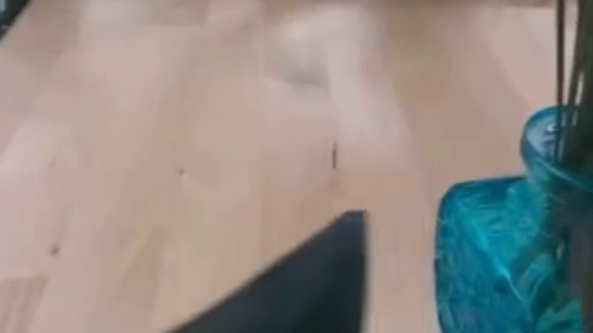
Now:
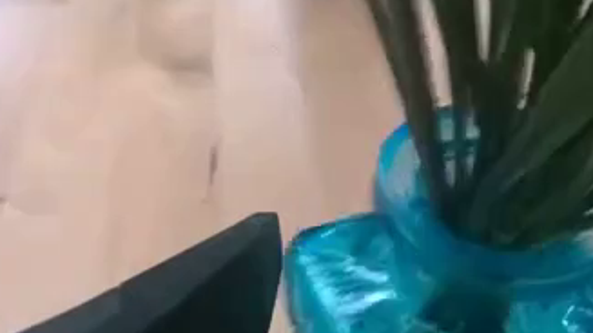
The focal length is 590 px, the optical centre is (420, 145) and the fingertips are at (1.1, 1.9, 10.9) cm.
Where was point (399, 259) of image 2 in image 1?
[525, 198]
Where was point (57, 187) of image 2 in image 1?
[219, 166]
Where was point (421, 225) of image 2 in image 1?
[552, 170]
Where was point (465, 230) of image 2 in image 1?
[581, 173]
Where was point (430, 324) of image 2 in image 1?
[552, 237]
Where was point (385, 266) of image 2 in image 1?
[514, 203]
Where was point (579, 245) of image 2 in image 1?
out of view
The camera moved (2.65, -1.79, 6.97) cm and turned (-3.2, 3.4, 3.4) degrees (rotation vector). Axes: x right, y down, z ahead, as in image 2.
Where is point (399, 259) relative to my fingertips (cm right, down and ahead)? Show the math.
Match in image 1: (525, 198)
Lens distortion: small
Corrected for the turn = (525, 198) rotated by (3.2, -3.4, -3.4) degrees = (491, 159)
Shift in y = 159 - 259 = -100 px
Pixels from centre = 159 - 145 = 14 px
Depth = (focal length * move down - pixels from centre * move ahead) / shift = (590 * (-1.79) - 14 * 6.97) / (-100) = (-1056.1 - 97.58) / (-100) = -1153.68 / (-100) = 11.5 cm
Right of the camera = (x - centre x) * depth / focal length = (399 - 420) * 11.5 / 590 = -0.4 cm
Down from the camera = (y - centre y) * depth / focal length = (259 - 145) * 11.5 / 590 = 2.2 cm
From the fingertips = (right, down, depth) - fingertips = (-0.4, 2.2, 11.5) - (1.1, 1.9, 10.9) = (-1.5, 0.3, 0.6) cm
Would the fingertips close on that exact spot? yes
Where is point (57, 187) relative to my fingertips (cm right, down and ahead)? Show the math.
Match in image 1: (219, 166)
Lens distortion: small
Corrected for the turn = (219, 166) rotated by (3.2, -3.4, -3.4) degrees = (180, 146)
Shift in x = 180 - 57 = 123 px
Pixels from centre = 180 - 420 = -240 px
Depth = (focal length * move right - pixels from centre * move ahead) / shift = (590 * 2.65 - (-240) * 6.97) / 123 = (1563.5 - (-1672.8)) / 123 = 3236.3 / 123 = 26.3 cm
Right of the camera: about -16.4 cm
Down from the camera: about 1.9 cm
From the fingertips = (right, down, depth) - fingertips = (-16.4, 1.9, 26.3) - (1.1, 1.9, 10.9) = (-17.5, 0.0, 15.4) cm
Would the fingertips close on that exact spot? no
